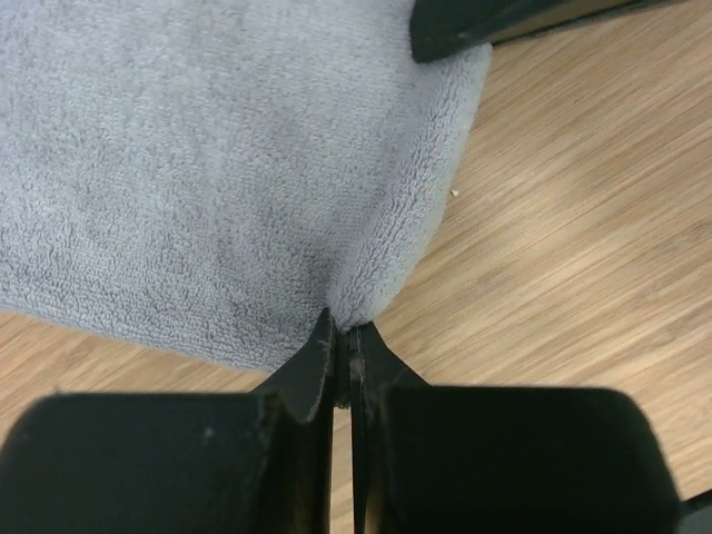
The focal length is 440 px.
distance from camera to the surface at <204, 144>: 0.142 meters
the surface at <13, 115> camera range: 0.137 meters
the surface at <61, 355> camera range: 0.173 meters
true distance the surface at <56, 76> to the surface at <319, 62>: 0.083 meters
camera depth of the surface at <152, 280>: 0.153 meters
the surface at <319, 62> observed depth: 0.136 meters
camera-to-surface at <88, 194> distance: 0.146 meters
